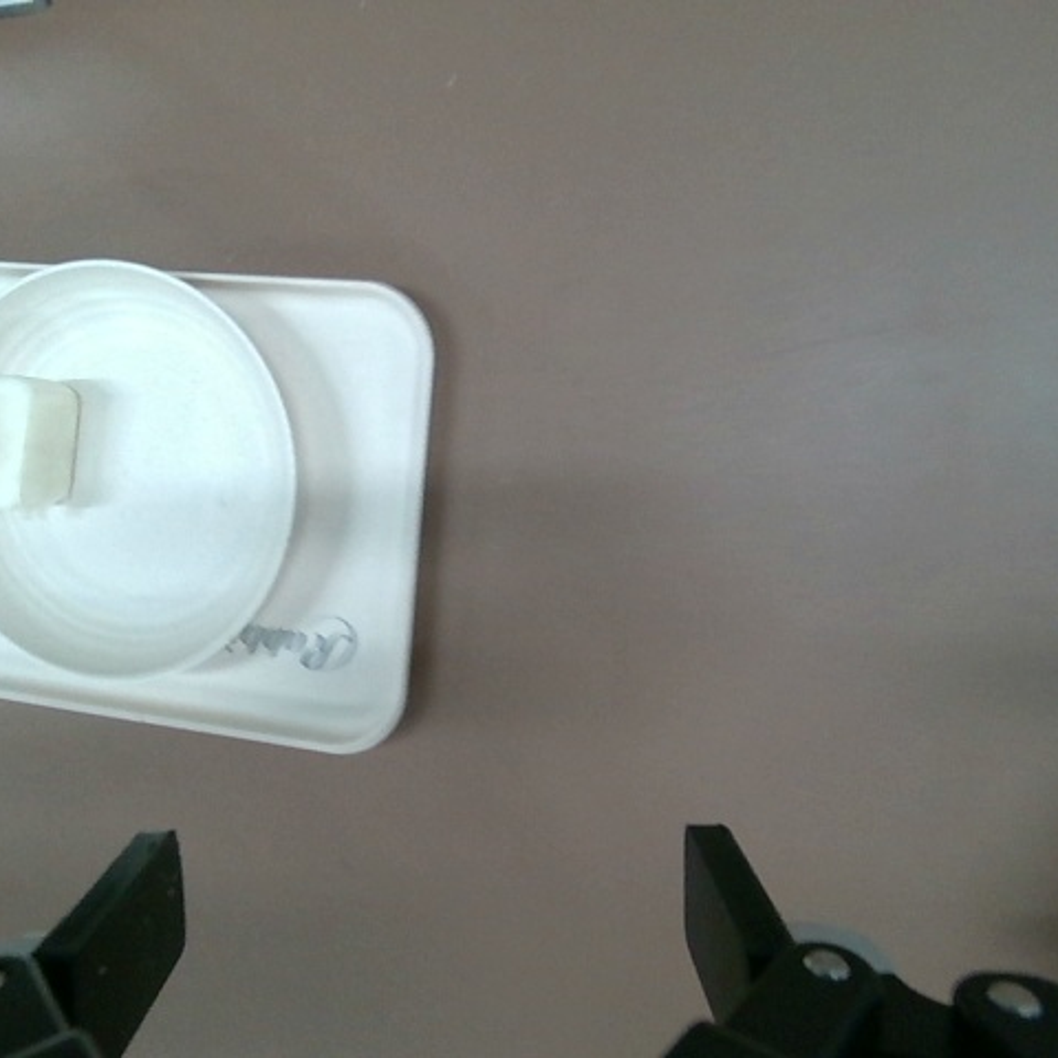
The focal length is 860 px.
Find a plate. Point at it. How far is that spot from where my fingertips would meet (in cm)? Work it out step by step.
Where the fingertips would meet: pixel (434, 843), depth ≈ 16.4 cm
Plate: pixel (139, 574), depth ≈ 42.1 cm
Forward = object depth - fingertip depth = 42.1 - 16.4 = 25.7 cm
Right of the fingertips ≈ -16.3 cm
Down from the fingertips ≈ -3.9 cm
Straight-line distance = sqrt(forward^2 + right^2 + down^2) = sqrt(25.7^2 + (-16.3)^2 + (-3.9)^2) = 30.7 cm
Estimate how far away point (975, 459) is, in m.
0.35
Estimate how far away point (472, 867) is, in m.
0.41
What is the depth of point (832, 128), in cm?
35.0
